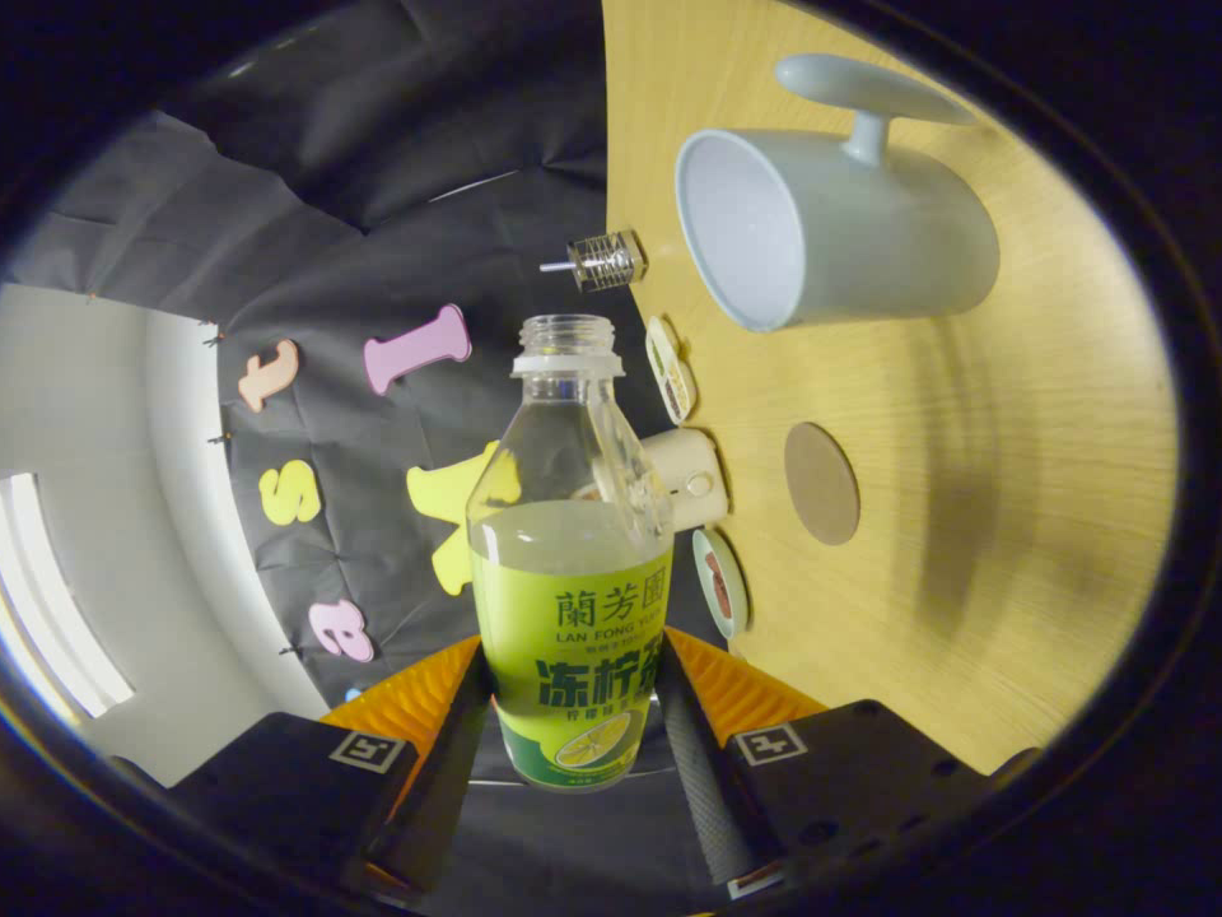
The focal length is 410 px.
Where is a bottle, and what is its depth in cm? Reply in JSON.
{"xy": [567, 504], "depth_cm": 9.5}
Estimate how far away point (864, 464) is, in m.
0.210
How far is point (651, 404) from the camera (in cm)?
79.1
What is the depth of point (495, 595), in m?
0.099
